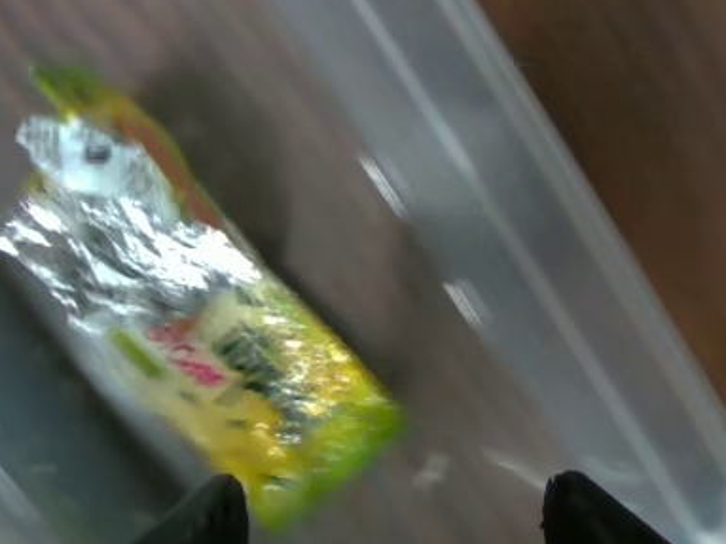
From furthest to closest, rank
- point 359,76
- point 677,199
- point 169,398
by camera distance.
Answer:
1. point 677,199
2. point 359,76
3. point 169,398

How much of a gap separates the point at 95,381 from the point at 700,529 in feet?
0.73

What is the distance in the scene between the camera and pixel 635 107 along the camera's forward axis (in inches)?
8.78

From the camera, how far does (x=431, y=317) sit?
206 millimetres

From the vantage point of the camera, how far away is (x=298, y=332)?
18.2 centimetres

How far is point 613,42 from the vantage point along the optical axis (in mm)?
221

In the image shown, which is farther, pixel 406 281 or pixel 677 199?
pixel 677 199

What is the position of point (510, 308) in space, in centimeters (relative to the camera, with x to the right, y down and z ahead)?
(5.2, 1.3, 21.5)

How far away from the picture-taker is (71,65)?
0.620 feet

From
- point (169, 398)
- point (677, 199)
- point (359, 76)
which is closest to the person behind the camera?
point (169, 398)

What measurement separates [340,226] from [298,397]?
57 millimetres

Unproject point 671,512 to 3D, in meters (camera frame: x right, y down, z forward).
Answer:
(0.118, 0.092, 0.225)

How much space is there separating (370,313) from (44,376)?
10.1cm

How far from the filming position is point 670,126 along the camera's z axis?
22.5cm

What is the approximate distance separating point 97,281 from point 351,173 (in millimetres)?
82

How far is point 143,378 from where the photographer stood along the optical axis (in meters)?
0.17

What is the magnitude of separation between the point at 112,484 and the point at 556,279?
0.529 feet

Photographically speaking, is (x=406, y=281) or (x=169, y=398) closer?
(x=169, y=398)

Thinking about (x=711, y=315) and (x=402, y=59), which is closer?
(x=402, y=59)

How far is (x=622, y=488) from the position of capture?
0.730 feet

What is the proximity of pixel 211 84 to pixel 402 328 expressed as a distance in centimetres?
9.9

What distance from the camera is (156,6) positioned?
0.632ft

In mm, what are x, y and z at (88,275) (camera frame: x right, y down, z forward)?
(-75, 1, 172)
